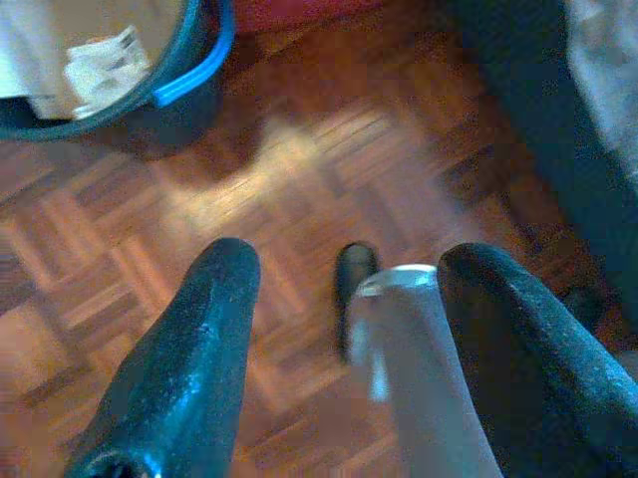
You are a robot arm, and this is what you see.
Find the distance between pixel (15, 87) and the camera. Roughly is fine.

About 42cm

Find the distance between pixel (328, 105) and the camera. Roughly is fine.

About 63cm

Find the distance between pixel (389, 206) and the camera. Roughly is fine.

About 63cm

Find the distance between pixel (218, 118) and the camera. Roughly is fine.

About 63cm

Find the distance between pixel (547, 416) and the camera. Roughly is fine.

About 6cm

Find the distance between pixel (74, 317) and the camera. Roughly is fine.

About 66cm

